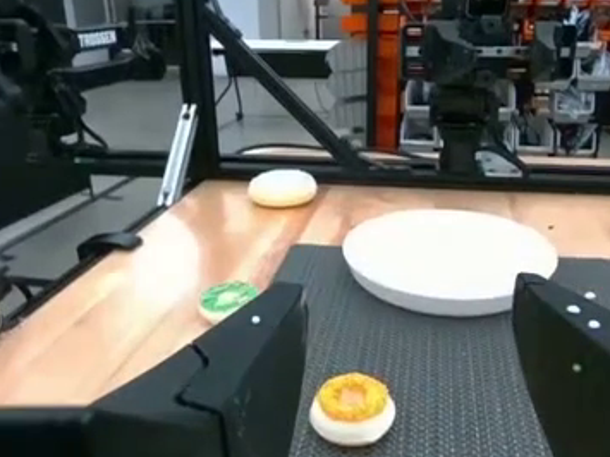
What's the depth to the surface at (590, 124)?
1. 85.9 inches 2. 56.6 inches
1

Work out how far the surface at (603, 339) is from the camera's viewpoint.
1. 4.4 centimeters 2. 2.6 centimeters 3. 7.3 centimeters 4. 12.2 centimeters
3

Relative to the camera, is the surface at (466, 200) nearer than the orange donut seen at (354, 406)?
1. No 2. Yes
1

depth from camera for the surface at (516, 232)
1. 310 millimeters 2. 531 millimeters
2

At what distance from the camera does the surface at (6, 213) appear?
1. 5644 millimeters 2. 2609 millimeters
2

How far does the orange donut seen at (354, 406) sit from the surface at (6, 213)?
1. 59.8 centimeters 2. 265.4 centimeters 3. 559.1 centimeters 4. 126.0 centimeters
2

